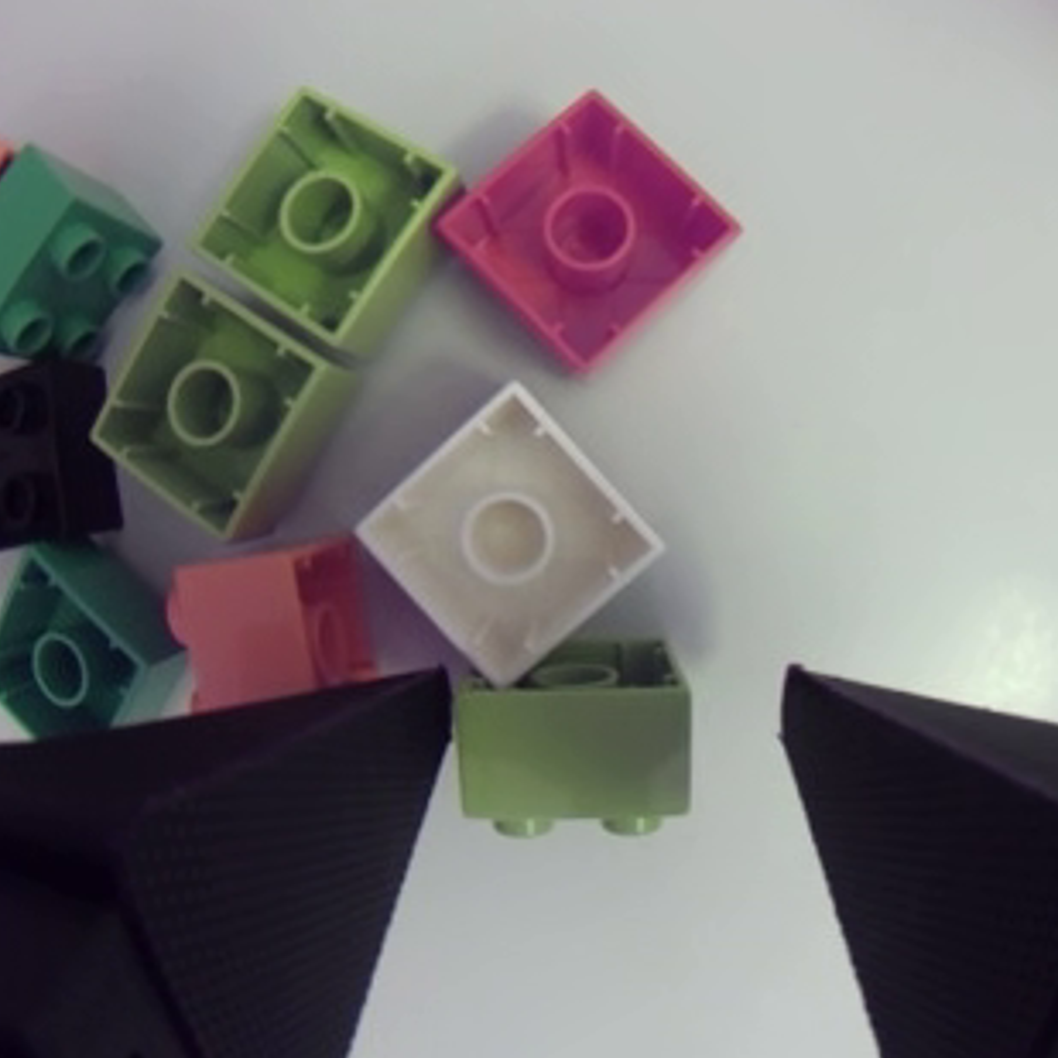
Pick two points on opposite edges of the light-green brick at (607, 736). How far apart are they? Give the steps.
Actual size ≈ 3.2 cm
Edge pixels: (457, 736), (689, 736)
Size in pixels = 689 − 457 = 232 px
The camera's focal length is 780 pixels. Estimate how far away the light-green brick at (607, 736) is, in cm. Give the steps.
Distance = focal length × actual size ÷ size in pixels = 780 × 3.2 ÷ 232 = 10.8 cm
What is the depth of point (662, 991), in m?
0.133
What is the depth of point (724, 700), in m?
0.132
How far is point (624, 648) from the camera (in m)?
0.126
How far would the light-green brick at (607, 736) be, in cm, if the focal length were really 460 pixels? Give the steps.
Distance = focal length × actual size ÷ size in pixels = 460 × 3.2 ÷ 232 = 6.3 cm
